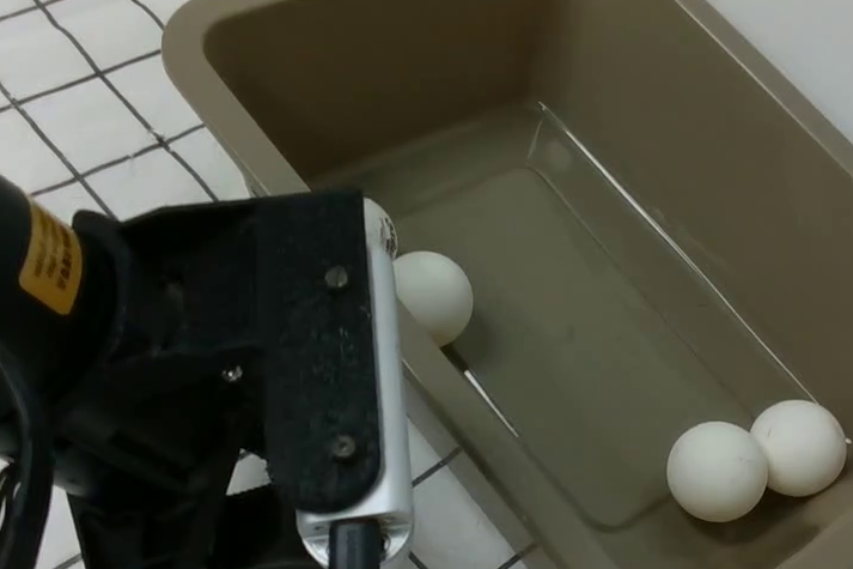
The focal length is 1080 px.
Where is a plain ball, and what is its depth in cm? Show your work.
Location: (719, 472)
Endpoints: (666, 471), (766, 471)
Apparent size = 766 − 666 = 100 px
Physical size ≈ 3.8 cm
Depth = focal length × physical size / apparent size = 1080 × 3.8 / 100 = 41.0 cm
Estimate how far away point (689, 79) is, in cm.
48.2
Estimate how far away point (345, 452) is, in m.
0.231
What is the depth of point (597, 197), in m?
0.527
